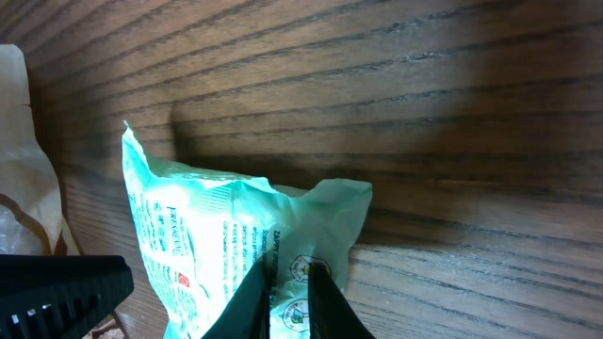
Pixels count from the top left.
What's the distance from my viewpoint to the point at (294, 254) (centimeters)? 9.0 centimeters
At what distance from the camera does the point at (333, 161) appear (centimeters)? 9.2 centimeters
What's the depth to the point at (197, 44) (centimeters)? 9.7 centimeters
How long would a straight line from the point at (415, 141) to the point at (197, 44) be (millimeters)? 73 millimeters
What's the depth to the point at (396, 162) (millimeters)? 83 millimeters
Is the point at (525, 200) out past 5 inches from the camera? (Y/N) N
